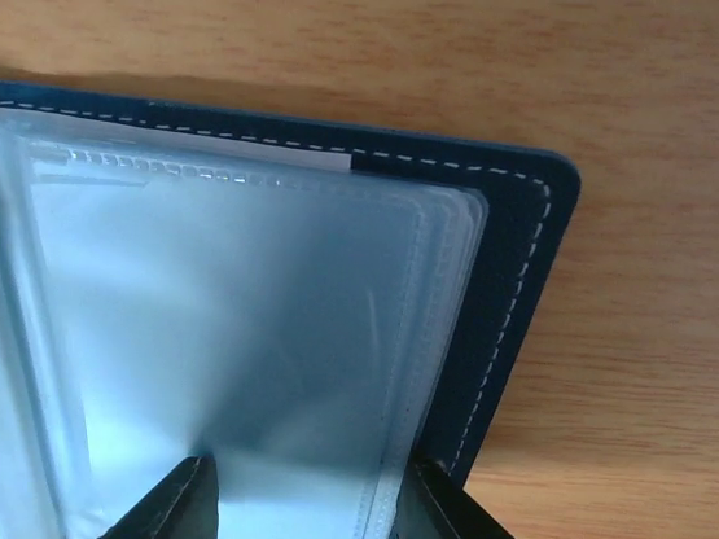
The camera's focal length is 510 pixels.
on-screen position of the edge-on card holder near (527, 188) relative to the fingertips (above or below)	above
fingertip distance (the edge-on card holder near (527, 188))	63mm
